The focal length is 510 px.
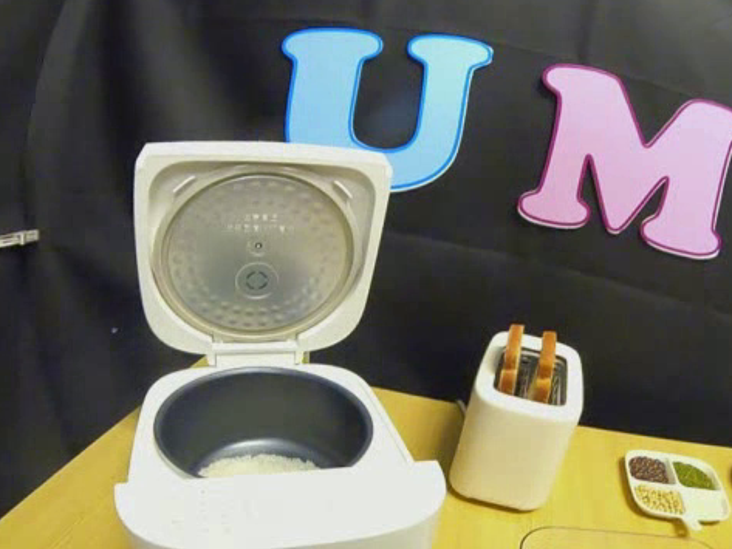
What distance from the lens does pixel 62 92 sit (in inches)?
29.57

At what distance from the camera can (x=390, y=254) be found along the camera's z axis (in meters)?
0.780

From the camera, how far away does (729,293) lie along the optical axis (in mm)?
676

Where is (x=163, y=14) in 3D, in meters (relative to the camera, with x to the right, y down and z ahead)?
(-0.368, -0.546, 0.723)

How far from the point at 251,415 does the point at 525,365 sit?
32.9cm

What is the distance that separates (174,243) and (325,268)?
0.158 meters

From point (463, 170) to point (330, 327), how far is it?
0.360m

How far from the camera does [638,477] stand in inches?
21.40

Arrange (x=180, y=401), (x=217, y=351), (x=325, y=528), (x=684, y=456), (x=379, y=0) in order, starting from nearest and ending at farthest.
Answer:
1. (x=325, y=528)
2. (x=180, y=401)
3. (x=217, y=351)
4. (x=684, y=456)
5. (x=379, y=0)

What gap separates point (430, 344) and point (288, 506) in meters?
0.558

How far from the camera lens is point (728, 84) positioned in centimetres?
59.0

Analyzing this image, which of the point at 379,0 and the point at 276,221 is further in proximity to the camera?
the point at 379,0

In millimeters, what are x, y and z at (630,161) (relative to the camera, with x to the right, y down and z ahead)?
(399, -214, 672)

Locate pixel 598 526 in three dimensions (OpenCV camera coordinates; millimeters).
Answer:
(279, 338, 475)

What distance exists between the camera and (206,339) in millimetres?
509

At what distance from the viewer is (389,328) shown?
807 mm

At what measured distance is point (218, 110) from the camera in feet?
2.551

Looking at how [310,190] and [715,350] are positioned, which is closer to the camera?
[310,190]

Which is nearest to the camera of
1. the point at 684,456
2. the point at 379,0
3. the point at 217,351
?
the point at 217,351

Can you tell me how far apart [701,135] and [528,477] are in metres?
0.647

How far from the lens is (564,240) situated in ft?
2.375

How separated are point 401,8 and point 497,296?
554 millimetres

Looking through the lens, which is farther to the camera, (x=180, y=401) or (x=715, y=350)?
(x=715, y=350)
